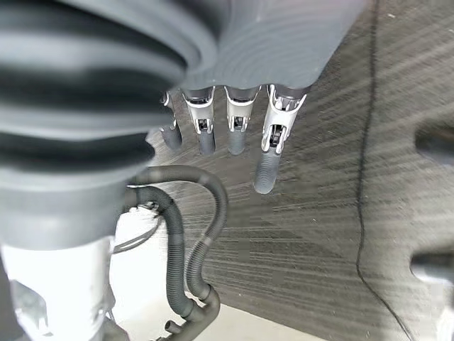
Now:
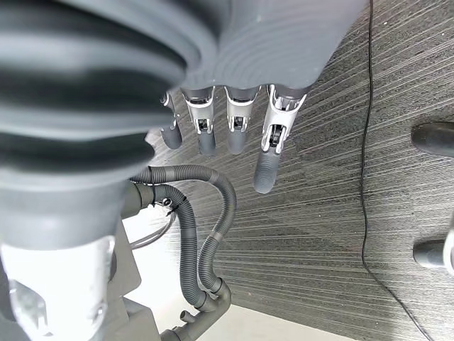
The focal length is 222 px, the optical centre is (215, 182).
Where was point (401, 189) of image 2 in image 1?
[400, 197]
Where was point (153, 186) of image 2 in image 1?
[137, 188]
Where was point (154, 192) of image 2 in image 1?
[138, 195]
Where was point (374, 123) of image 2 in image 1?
[374, 125]
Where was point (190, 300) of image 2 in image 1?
[176, 309]
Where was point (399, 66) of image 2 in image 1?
[403, 64]
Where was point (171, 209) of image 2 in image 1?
[157, 213]
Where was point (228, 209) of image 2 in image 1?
[219, 211]
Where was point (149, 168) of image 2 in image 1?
hidden
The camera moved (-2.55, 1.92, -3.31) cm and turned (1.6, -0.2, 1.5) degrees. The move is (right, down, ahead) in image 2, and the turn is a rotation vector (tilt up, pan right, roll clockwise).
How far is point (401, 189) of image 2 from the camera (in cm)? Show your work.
In image 1: (400, 197)
Lens distortion: small
With the camera's turn undone = (400, 197) rotated by (-1.6, 0.2, -1.5) degrees = (402, 198)
Shift in y = 198 - 189 = 9 px, too small to triangulate
Estimated depth: about 52.5 cm
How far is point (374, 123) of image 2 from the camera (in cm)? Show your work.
In image 1: (374, 125)
Lens distortion: small
With the camera's turn undone = (374, 125) rotated by (-1.6, 0.2, -1.5) degrees = (373, 127)
Shift in y = 127 - 123 = 4 px, too small to triangulate
Estimated depth: about 52.8 cm
